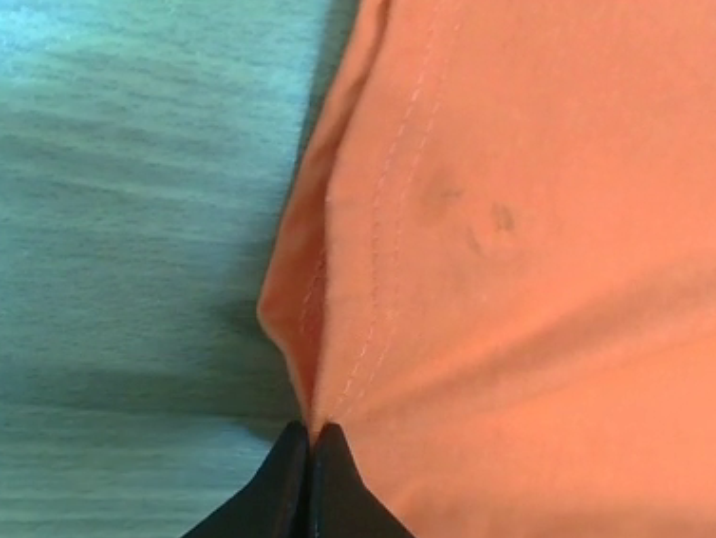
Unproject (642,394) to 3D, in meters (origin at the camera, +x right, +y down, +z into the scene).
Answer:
(0.081, 0.036, 0.208)

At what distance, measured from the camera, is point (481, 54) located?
6.78 inches

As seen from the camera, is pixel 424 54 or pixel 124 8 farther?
pixel 424 54

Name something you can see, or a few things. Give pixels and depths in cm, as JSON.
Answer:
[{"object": "fabric", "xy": [606, 225], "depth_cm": 19.1}]

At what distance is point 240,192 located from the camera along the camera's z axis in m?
0.16

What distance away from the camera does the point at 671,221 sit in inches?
7.74

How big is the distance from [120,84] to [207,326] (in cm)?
5.2

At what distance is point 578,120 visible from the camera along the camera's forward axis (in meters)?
0.18

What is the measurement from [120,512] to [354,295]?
0.07 meters

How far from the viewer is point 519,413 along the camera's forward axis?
196 millimetres

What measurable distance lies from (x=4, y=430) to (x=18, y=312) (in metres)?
0.03

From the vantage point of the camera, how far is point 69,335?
0.15 m

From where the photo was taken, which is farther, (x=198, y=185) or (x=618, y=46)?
(x=618, y=46)

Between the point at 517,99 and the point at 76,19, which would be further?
the point at 517,99

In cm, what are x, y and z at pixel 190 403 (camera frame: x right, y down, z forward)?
(-3.8, 3.1, 16.6)

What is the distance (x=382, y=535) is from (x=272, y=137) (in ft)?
0.32

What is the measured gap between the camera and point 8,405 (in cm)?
15.2

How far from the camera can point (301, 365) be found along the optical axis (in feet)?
0.56
